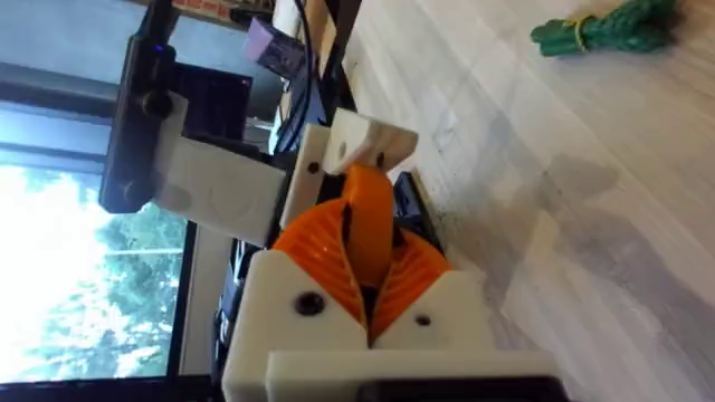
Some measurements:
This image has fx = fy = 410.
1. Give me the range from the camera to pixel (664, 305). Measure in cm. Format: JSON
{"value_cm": 23.1}
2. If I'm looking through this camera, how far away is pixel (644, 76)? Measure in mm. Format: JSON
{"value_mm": 259}
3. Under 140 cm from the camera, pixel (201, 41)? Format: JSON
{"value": false}
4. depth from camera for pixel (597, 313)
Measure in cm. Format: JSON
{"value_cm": 26.7}
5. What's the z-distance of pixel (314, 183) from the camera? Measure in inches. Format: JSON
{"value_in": 10.3}
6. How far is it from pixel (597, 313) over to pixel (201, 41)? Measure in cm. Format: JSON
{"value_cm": 300.9}
